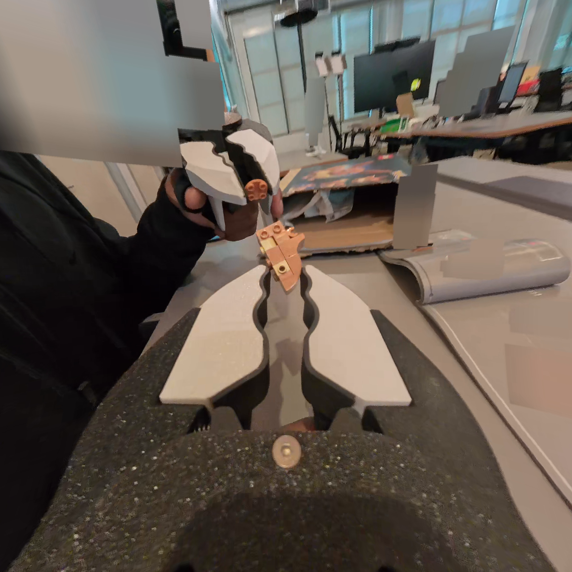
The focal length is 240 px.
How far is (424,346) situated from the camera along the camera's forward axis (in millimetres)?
207

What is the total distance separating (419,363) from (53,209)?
34.2 centimetres

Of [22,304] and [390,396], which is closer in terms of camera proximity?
[390,396]

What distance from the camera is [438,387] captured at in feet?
0.220

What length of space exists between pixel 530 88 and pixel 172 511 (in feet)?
19.497

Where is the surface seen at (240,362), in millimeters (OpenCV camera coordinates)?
(-14, 23, 73)

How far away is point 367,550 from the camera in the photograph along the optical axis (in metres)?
0.038

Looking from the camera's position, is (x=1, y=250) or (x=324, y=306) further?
(x=1, y=250)

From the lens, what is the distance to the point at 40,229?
0.218 meters

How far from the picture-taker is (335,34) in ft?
15.115

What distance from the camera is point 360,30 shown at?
15.115ft

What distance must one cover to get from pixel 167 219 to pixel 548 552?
35.8cm

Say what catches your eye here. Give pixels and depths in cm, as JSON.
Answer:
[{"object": "cardboard box", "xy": [346, 216], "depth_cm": 48.6}]

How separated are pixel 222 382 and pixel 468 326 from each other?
22.5 centimetres

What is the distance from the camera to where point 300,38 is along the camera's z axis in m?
2.630

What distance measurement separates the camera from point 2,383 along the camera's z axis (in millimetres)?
166

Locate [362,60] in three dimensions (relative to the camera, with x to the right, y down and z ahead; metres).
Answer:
(1.393, -4.120, 4.375)

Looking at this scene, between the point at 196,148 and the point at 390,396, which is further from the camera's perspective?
the point at 196,148
